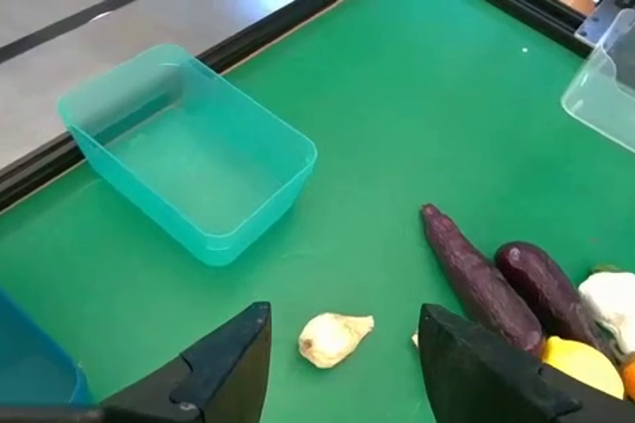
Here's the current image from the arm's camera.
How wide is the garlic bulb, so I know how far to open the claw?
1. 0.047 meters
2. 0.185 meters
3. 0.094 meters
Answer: 1
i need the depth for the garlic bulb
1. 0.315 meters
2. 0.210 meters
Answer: 1
